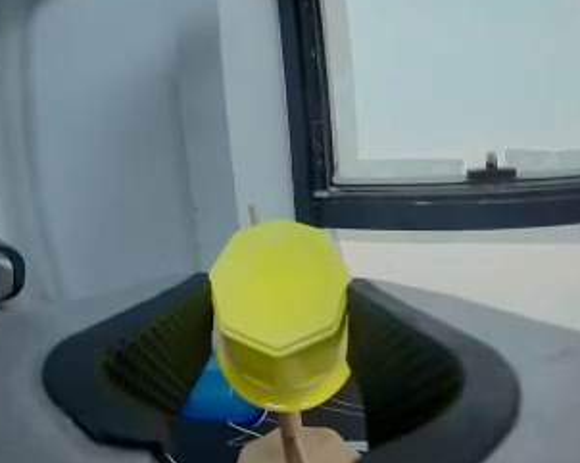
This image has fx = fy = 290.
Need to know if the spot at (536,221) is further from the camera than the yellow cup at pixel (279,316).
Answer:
yes
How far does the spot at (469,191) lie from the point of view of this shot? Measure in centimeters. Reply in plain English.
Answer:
The range from the camera to the spot at (469,191) is 60.8 centimeters.
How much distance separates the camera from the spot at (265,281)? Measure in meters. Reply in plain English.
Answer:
The camera sees the spot at (265,281) at a depth of 0.101 meters.
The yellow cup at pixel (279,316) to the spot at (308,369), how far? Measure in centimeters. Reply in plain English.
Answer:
In the real scene, the yellow cup at pixel (279,316) and the spot at (308,369) are separated by 2.6 centimeters, point to point.
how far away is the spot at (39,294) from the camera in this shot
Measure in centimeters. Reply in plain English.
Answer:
The spot at (39,294) appears at a camera distance of 103.1 centimeters.
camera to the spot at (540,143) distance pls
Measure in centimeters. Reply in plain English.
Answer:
The spot at (540,143) appears at a camera distance of 55.9 centimeters.
